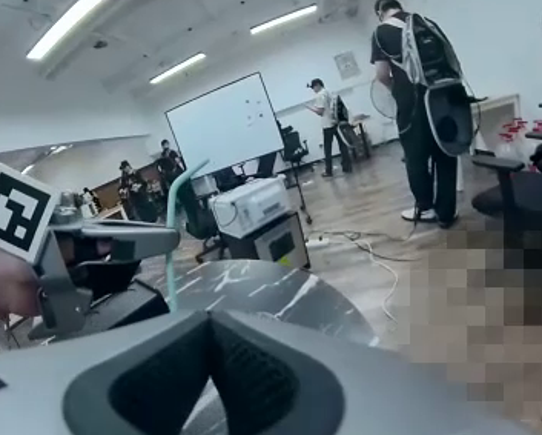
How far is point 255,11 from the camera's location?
347.1cm

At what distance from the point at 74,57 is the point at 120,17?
113.7cm

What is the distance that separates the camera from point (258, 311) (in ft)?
1.53

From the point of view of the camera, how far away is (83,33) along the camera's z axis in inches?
76.50

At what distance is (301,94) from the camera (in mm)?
4868

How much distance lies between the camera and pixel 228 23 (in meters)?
3.55

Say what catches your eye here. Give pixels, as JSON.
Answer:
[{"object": "straw", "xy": [172, 203]}]

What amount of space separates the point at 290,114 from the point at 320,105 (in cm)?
139.5

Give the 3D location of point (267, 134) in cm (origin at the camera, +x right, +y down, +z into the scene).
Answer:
(-1.1, -92.1, 251.4)

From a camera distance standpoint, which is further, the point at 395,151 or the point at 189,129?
the point at 395,151

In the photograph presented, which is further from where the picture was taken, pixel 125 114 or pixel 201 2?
pixel 125 114

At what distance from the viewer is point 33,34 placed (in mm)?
1458

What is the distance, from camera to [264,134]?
8.241ft

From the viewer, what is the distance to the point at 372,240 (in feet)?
6.37

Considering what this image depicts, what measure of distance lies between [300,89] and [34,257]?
558.4cm

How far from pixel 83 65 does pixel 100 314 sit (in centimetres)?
476.3

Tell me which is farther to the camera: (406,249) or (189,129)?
(189,129)

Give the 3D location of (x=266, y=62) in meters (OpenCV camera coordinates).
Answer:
(0.047, -3.418, 4.567)
